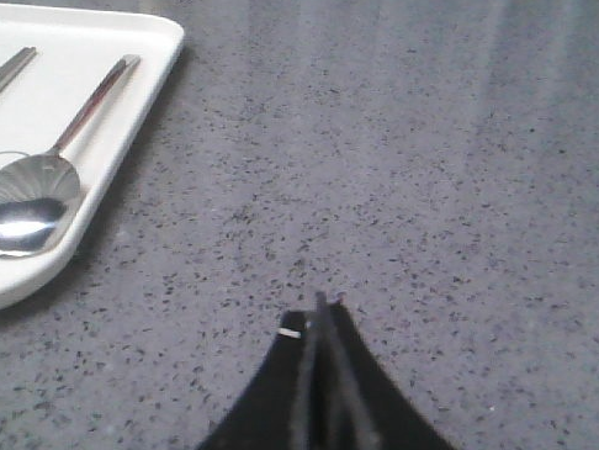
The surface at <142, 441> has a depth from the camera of 16 cm.
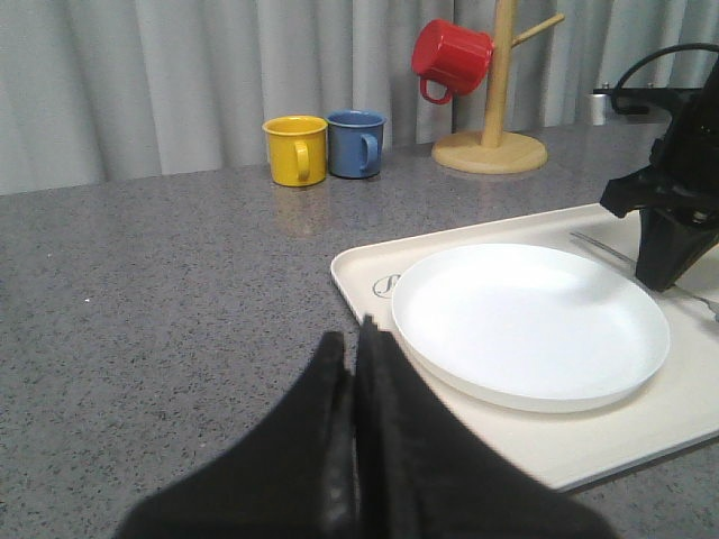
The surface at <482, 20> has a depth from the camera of 78 cm.
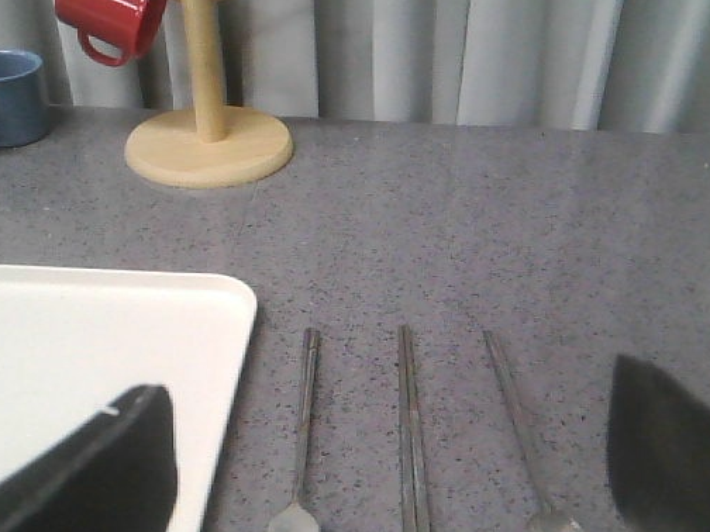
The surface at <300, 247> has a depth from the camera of 53 cm.
